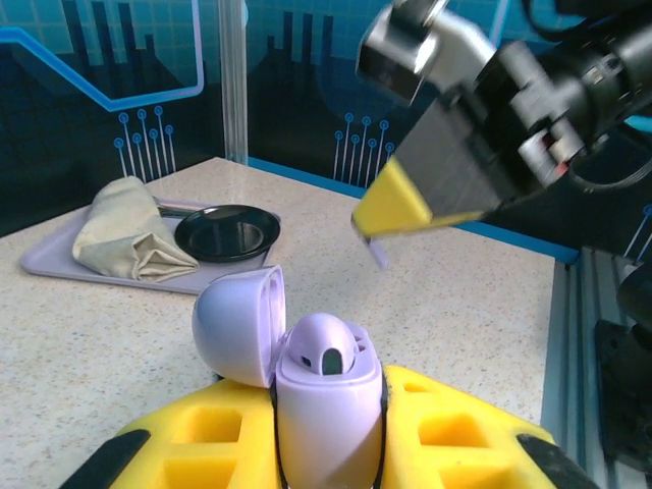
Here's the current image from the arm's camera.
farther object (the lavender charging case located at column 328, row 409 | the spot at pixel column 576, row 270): the spot at pixel column 576, row 270
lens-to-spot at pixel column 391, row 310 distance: 487 millimeters
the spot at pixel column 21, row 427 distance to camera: 324 millimeters
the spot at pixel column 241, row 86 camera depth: 845 millimeters
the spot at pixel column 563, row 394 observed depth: 406 millimeters
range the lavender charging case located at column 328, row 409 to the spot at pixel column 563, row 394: 439 millimeters
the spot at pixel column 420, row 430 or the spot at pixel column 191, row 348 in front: the spot at pixel column 420, row 430
